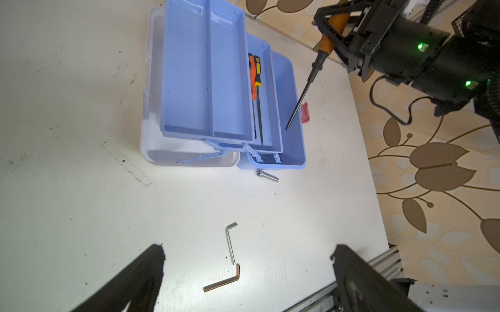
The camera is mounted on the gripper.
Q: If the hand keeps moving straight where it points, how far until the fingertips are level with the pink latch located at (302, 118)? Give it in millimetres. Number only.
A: 355
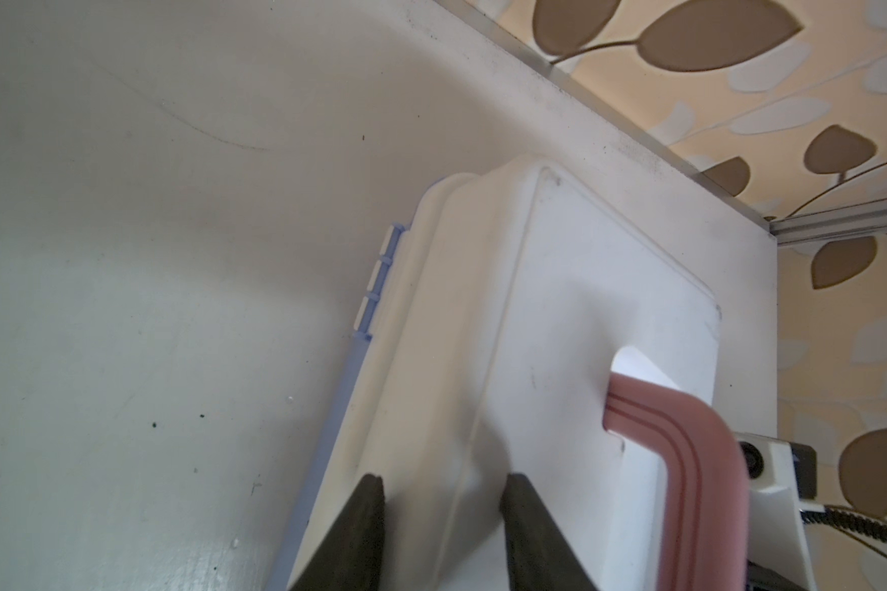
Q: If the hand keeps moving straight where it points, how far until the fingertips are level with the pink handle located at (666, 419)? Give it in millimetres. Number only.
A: 5
